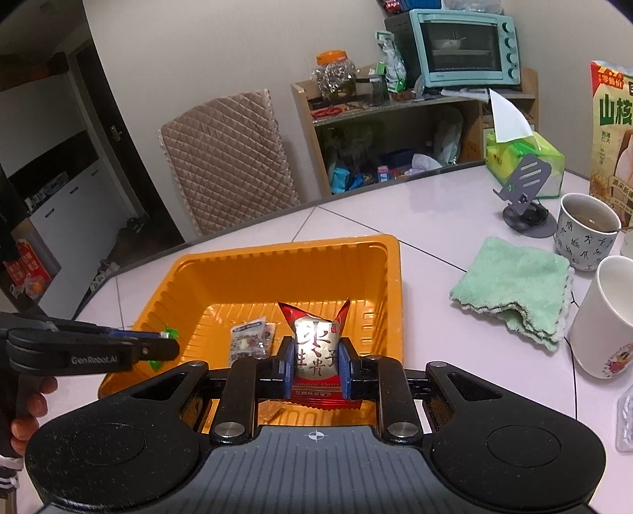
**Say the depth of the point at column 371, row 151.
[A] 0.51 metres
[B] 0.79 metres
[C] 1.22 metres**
C

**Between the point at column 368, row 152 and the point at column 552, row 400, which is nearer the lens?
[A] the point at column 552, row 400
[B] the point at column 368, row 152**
A

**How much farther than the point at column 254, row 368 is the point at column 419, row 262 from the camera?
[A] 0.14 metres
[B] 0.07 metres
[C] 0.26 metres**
C

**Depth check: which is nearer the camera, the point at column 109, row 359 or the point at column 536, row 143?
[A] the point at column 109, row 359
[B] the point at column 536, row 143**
A

